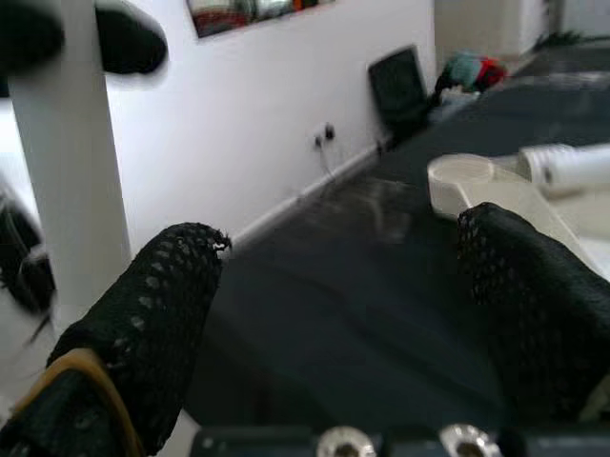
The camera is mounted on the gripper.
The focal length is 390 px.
Operator: Could you figure out which of pixel x=508, y=266 and pixel x=448, y=434 is farther away?
Robot: pixel x=508, y=266
Operator: I need to know if pixel x=159, y=443 is closer than 9 cm to the camera. Reply YES or NO.
Robot: YES
Operator: What depth does the camera see pixel x=499, y=233 at?
Robot: 8.3 cm
Operator: Is pixel x=163, y=413 less than 10 cm away from where the picture was taken? Reply YES or NO.
Robot: YES
Operator: How far is pixel x=107, y=300 located from pixel x=113, y=305?
Robot: 0.3 cm
Operator: distance from camera to pixel x=113, y=305?
Robot: 6.5 cm
Operator: Work out how far pixel x=163, y=413 is from pixel x=159, y=443.
Robot: 0.5 cm
